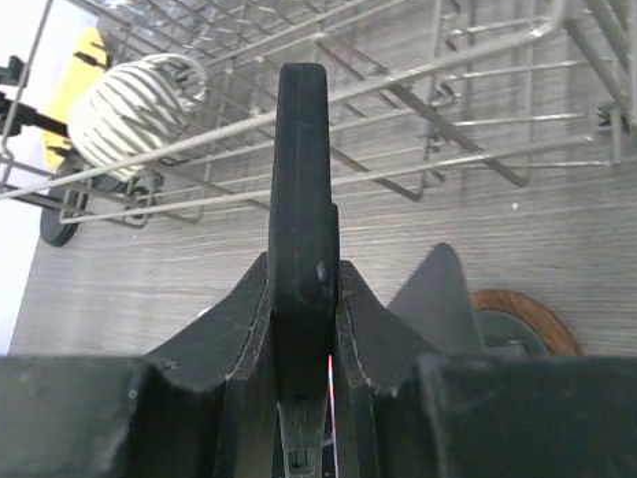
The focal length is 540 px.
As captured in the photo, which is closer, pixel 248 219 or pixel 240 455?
pixel 240 455

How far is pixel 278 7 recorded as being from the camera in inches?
19.83

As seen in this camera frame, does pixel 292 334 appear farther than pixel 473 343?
No

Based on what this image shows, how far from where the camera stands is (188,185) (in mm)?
549

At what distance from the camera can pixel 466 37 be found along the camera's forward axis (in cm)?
35.6

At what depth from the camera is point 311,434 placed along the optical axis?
0.126 meters

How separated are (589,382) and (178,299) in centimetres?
50.3

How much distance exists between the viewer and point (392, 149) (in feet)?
1.239

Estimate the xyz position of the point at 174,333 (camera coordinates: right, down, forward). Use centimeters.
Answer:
(-13.4, 8.7, 50.4)

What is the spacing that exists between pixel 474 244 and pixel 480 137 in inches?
2.69

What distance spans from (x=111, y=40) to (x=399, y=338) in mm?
818

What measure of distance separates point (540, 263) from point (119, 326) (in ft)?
1.447

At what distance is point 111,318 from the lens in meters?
0.590

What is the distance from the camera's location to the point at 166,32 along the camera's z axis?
0.513 m

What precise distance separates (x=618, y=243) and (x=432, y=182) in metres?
0.118

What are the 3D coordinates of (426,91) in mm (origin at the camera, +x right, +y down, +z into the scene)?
(76, -103, 368)

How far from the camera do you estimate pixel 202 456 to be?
5.6 cm

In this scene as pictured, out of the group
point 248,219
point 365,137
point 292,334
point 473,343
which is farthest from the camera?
point 248,219

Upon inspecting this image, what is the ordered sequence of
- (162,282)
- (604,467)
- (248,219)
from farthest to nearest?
(162,282) > (248,219) > (604,467)

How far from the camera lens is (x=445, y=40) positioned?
0.361m

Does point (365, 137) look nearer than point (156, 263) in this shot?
Yes

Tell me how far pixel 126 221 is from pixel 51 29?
1.575 ft

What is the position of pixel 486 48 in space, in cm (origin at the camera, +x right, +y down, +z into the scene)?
(4.8, -5.4, 14.8)
